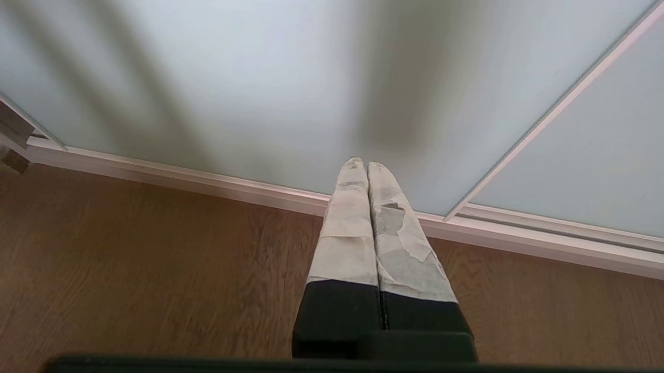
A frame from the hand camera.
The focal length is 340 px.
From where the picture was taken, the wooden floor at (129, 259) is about 72.1 cm away.
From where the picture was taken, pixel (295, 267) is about 73.7 cm away.
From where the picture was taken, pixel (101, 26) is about 41.2 cm away.
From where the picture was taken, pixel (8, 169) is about 79.6 cm away.
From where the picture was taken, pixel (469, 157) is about 52.9 cm away.
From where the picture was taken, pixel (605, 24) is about 30.6 cm away.
